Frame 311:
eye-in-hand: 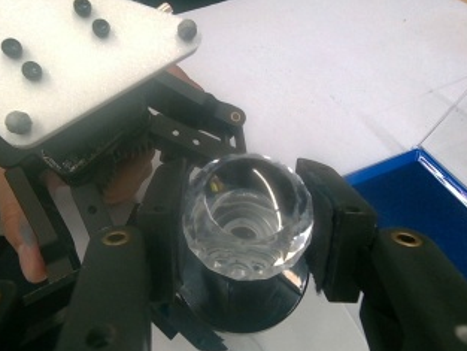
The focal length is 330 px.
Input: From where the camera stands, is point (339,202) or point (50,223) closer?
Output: point (339,202)
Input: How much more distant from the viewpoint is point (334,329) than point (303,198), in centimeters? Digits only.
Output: 10.0
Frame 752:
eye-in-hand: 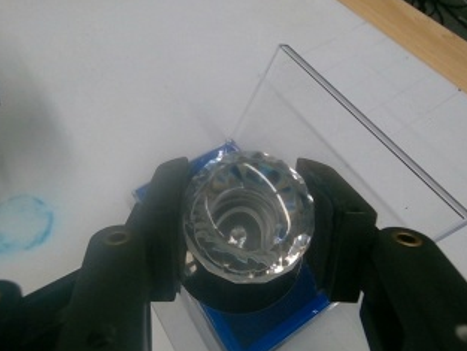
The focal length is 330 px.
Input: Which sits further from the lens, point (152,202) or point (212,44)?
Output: point (212,44)
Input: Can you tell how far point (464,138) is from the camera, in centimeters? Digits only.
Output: 29.2
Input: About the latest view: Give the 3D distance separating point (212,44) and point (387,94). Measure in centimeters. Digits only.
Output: 17.7
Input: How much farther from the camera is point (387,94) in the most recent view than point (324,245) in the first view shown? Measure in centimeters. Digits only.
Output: 22.8
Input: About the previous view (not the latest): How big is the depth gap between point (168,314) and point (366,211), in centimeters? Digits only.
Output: 5.0
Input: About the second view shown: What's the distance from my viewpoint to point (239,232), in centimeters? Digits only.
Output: 8.5
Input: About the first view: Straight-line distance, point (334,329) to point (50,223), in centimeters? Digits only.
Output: 15.9
